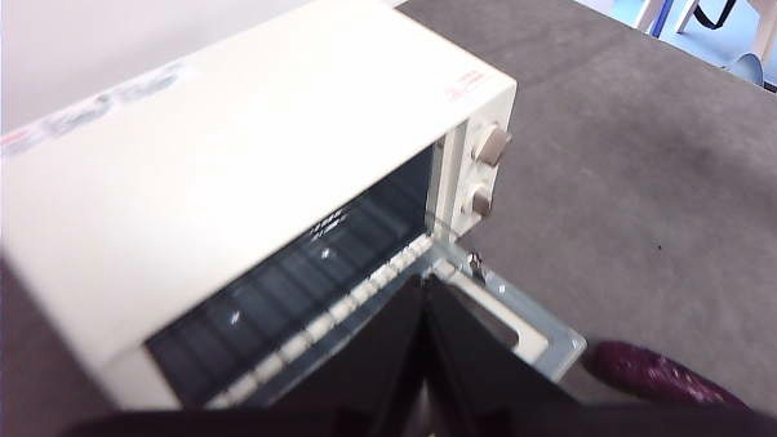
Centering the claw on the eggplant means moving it 18.4 centimetres right and 26.0 centimetres down.
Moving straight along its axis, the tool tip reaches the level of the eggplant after 30.4 centimetres.
